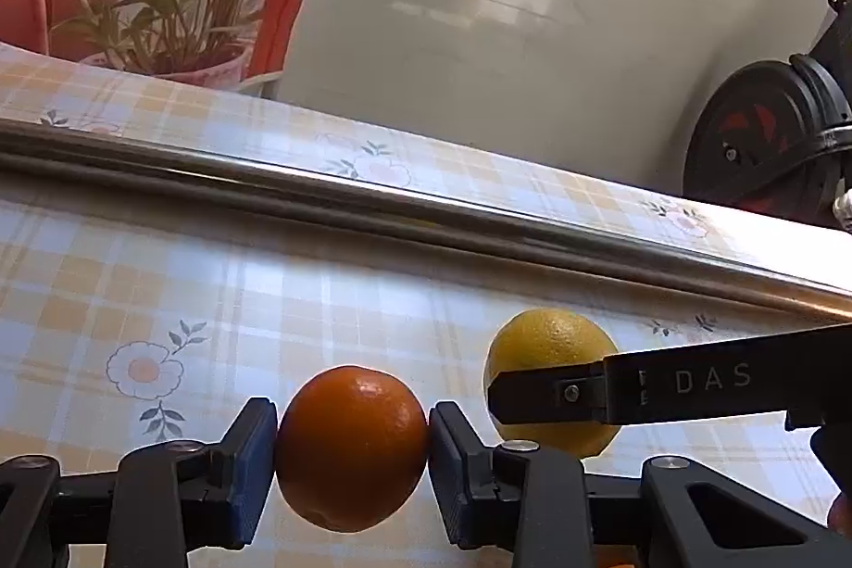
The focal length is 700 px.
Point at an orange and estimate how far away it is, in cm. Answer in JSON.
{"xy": [353, 434], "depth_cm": 13.5}
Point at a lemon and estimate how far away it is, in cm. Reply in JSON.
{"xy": [544, 337], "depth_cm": 24.6}
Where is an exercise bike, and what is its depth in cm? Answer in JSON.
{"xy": [785, 136], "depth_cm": 118.5}
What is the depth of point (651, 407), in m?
0.171
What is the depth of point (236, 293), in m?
0.323
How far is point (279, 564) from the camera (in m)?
0.219
